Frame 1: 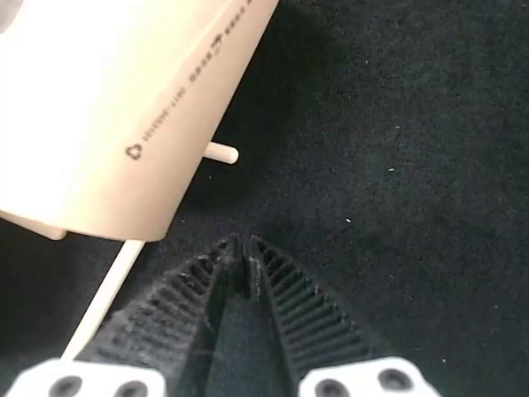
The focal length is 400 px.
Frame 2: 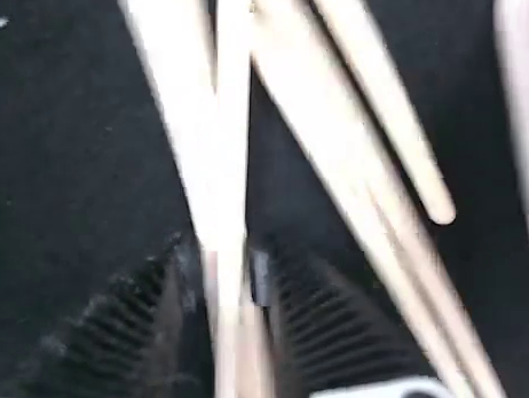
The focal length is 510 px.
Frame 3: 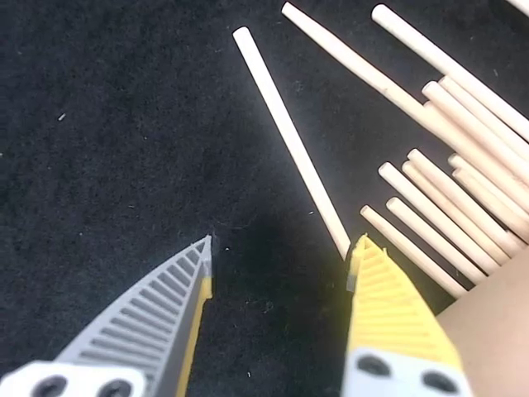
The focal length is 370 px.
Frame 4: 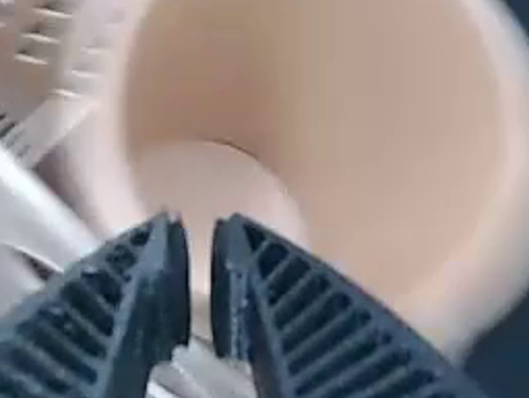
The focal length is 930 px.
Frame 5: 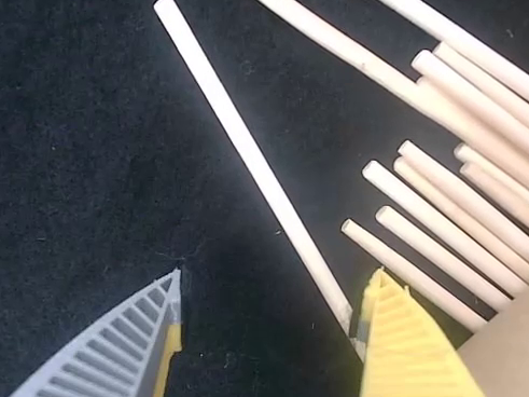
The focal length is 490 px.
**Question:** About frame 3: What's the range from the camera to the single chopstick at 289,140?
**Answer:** It's 0.144 meters away.

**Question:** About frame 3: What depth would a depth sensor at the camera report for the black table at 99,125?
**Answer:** Approximately 0.140 meters.

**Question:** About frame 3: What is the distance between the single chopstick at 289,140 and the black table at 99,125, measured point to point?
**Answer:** approx 0.072 meters

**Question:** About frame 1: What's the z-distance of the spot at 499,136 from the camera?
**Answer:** The spot at 499,136 sits about 0.140 meters away.

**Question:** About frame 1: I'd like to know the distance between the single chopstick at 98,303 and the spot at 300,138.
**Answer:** The distance is about 0.092 meters.

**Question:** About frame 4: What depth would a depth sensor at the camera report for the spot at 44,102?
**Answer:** 0.301 meters, roughly.

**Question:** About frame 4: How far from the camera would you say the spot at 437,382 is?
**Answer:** Depth: 0.100 meters.

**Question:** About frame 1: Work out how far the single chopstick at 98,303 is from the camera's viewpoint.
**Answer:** About 0.143 meters.

